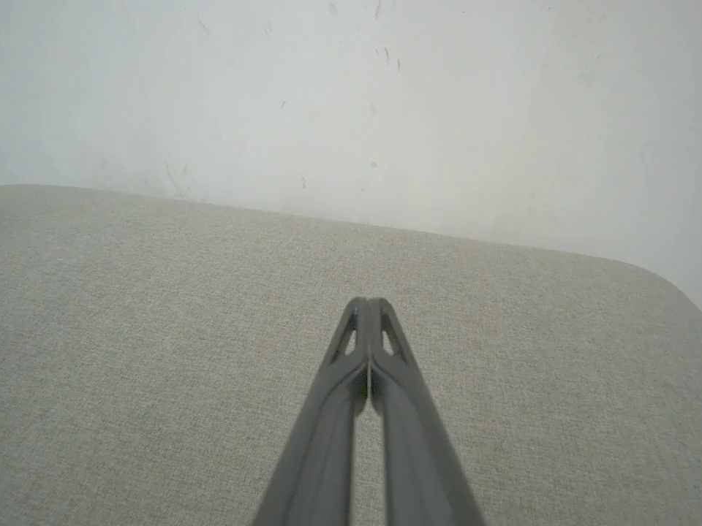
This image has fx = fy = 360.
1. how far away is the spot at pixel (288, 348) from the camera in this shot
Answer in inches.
about 11.6 inches
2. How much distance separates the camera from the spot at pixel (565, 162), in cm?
about 54.0 centimeters
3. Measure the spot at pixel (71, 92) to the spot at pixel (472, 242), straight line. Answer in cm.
about 73.9 centimeters
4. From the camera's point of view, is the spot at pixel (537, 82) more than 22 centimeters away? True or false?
true
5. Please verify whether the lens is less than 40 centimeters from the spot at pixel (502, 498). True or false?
true
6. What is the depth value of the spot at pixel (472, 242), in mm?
about 481 millimeters
